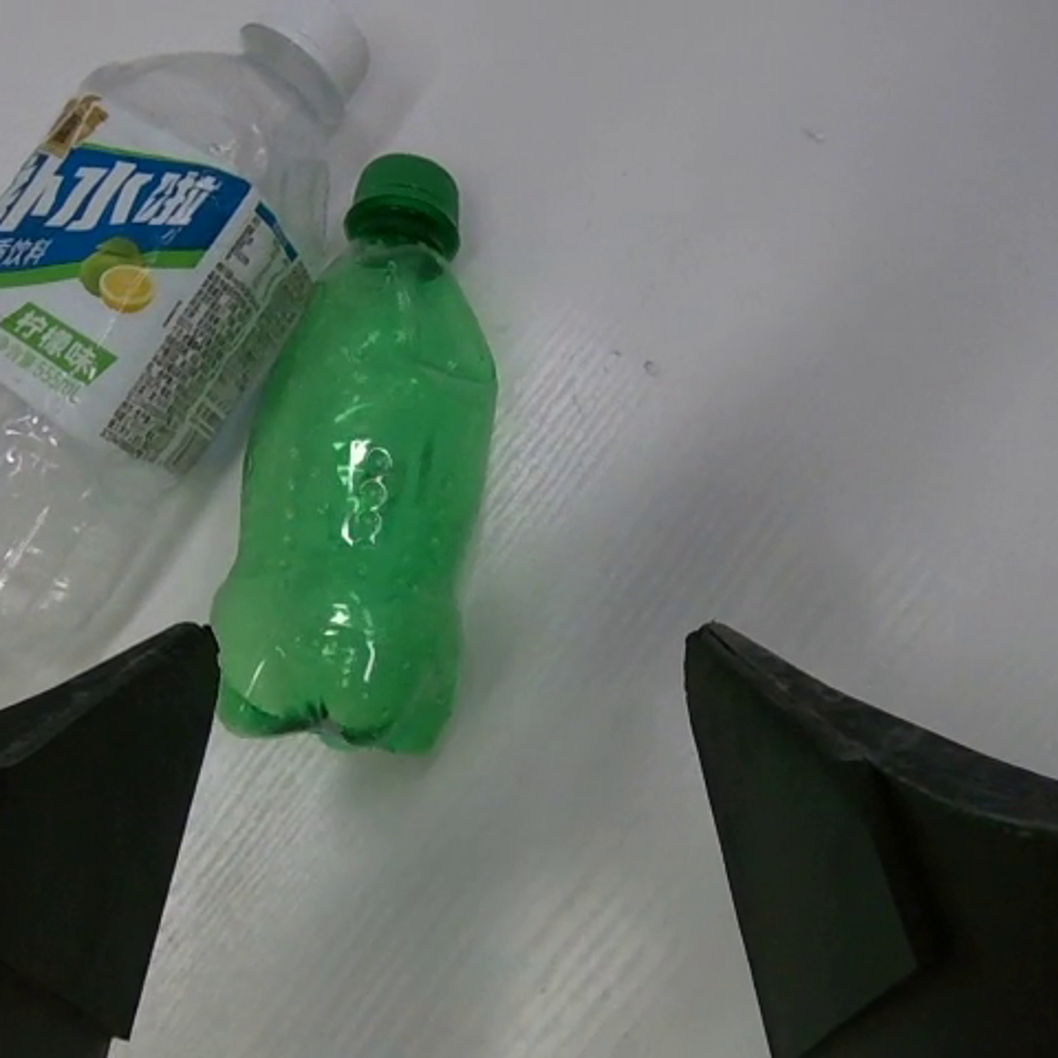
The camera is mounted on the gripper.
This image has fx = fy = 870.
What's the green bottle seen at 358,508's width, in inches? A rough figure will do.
~2 inches
